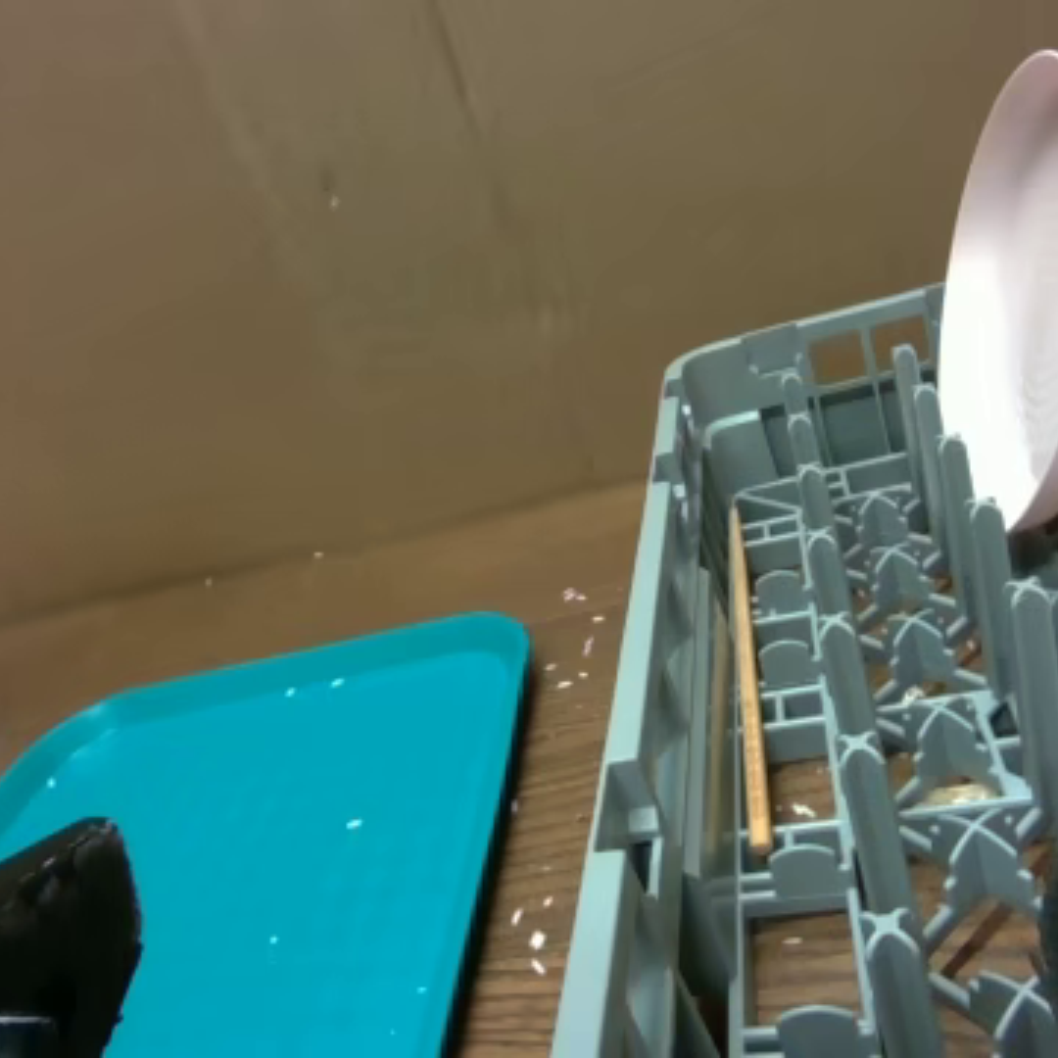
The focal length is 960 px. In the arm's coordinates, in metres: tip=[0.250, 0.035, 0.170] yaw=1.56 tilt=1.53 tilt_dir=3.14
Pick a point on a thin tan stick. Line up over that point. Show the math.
Thin tan stick: pixel (747, 692)
Where the gripper would land: below the image
Offset right in the image ≈ 0.015 m
Offset up in the image ≈ 0.231 m
Image right, in the arm's axes = (cos(yaw), sin(yaw)) = (cos(1.56), sin(1.56)) = (0.011, 1.000)
Image up, in the arm's axes = (-sin(yaw), cos(yaw)) = (-1.000, 0.011)
Move = offset right * image right + offset up * image up = 0.015 * (0.011, 1.000) + 0.231 * (-1.000, 0.011) = (-0.231, 0.018) m
New position = tip + move = (0.250, 0.035) + (-0.231, 0.018) = (0.019, 0.053) m
Distance to move = sqrt((-0.231)^2 + 0.018^2) = 0.232 m
Lined up before moving (within 0.02 m)? 0.232 >= 0.02, so no
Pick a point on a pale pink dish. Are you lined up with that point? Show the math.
Pale pink dish: pixel (1044, 280)
Where the gripper would land: below the image
Offset right in the image ≈ 0.178 m
Offset up in the image ≈ 0.330 m
Image right, in the arm's axes = (cos(yaw), sin(yaw)) = (cos(1.56), sin(1.56)) = (0.011, 1.000)
Image up, in the arm's axes = (-sin(yaw), cos(yaw)) = (-1.000, 0.011)
Move = offset right * image right + offset up * image up = 0.178 * (0.011, 1.000) + 0.330 * (-1.000, 0.011) = (-0.328, 0.182) m
New position = tip + move = (0.250, 0.035) + (-0.328, 0.182) = (-0.078, 0.217) m
Distance to move = sqrt((-0.328)^2 + 0.182^2) = 0.375 m
Lined up (within 0.02 m)? 0.375 >= 0.02, so no
